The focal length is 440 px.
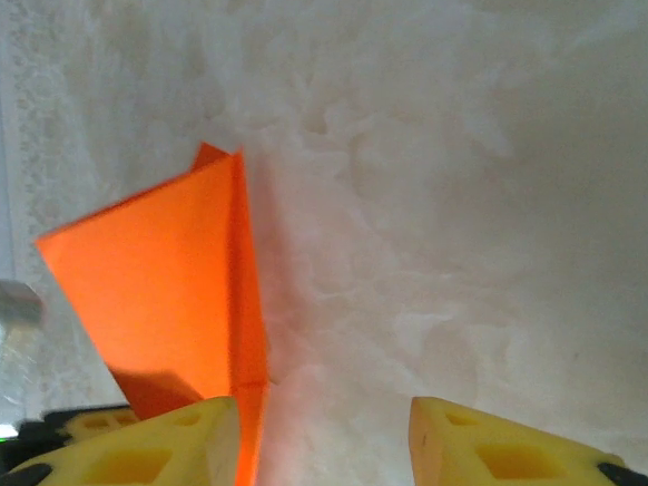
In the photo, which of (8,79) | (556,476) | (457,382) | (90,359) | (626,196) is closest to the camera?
(556,476)

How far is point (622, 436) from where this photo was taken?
0.104 metres

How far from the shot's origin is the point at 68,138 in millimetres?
376

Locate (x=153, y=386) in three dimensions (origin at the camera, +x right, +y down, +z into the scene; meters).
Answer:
(-0.068, 0.057, 0.171)

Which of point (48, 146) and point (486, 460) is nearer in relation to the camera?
point (486, 460)

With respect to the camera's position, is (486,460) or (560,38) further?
(560,38)

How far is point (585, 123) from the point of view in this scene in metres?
0.106

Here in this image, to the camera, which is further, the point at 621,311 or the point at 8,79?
the point at 8,79

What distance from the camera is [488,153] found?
123mm

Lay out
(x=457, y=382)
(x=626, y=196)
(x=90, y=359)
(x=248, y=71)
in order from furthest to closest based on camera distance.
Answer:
(x=90, y=359)
(x=248, y=71)
(x=457, y=382)
(x=626, y=196)

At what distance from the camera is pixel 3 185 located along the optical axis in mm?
603

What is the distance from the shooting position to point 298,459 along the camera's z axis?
188 millimetres

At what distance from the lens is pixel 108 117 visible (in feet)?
1.025

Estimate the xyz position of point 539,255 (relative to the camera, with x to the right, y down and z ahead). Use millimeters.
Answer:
(57, 3, 115)

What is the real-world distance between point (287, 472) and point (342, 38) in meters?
0.181

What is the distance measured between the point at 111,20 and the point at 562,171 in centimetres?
30.7

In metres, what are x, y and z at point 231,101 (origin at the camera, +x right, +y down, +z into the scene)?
(-0.044, -0.066, 0.206)

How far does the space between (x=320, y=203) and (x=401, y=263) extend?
43mm

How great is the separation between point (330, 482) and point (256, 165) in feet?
0.450

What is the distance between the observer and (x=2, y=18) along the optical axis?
0.514 metres

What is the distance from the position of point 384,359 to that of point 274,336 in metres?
0.060

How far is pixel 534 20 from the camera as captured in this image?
0.369 ft

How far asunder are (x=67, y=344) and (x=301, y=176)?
36.7 centimetres
